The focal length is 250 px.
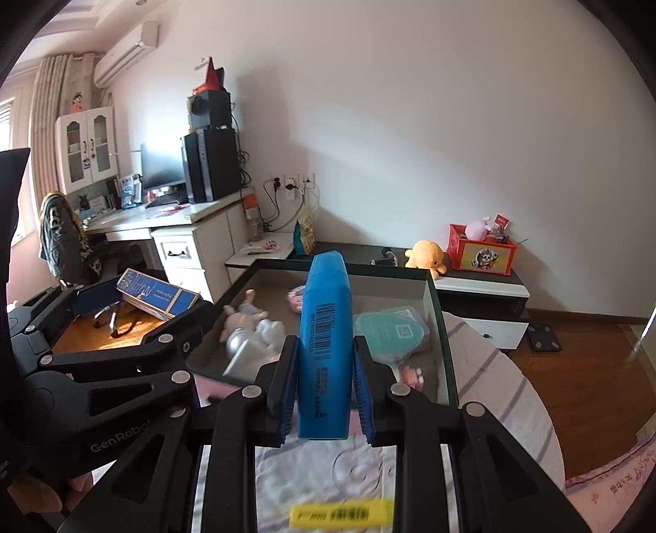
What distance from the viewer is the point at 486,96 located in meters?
0.800

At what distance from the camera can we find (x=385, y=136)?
1.065 meters

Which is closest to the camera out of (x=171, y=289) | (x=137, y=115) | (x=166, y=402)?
(x=166, y=402)

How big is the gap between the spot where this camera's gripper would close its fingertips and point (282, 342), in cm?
15.4

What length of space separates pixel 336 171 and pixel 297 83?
0.545 meters

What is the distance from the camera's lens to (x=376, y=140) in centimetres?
109.0

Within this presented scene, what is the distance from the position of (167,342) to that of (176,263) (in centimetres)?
117.6

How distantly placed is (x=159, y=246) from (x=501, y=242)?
1.678 meters

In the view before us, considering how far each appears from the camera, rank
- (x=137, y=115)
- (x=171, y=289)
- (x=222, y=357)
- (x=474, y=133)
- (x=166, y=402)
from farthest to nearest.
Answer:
1. (x=137, y=115)
2. (x=474, y=133)
3. (x=222, y=357)
4. (x=171, y=289)
5. (x=166, y=402)

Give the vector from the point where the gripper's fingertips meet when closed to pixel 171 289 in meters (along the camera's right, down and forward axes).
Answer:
(-0.093, -0.031, 0.005)

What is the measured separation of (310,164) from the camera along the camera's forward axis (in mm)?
1230

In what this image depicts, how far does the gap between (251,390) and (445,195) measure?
1320 mm

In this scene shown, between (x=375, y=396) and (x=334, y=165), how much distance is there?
4.245 feet

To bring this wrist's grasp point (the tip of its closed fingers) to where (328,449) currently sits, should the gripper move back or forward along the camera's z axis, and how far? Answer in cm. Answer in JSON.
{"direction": "forward", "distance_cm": 6.6}

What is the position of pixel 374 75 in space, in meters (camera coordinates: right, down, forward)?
(0.252, -1.006, 0.916)

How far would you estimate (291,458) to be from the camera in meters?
0.188

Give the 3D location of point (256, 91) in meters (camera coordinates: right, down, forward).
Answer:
(-0.365, -1.047, 1.071)

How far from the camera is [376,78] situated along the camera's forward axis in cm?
92.2

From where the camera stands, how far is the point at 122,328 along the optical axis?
1.397 meters

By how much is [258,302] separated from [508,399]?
1.234 ft

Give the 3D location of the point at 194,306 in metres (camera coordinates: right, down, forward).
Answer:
(-0.071, 0.014, 0.126)

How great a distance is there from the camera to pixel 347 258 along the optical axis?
1221 mm

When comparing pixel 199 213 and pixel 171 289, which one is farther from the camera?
pixel 199 213

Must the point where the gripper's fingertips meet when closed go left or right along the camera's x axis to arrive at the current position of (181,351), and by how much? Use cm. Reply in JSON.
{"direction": "left", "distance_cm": 6.7}

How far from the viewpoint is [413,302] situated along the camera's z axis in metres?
0.375

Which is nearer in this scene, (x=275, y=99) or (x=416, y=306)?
(x=416, y=306)
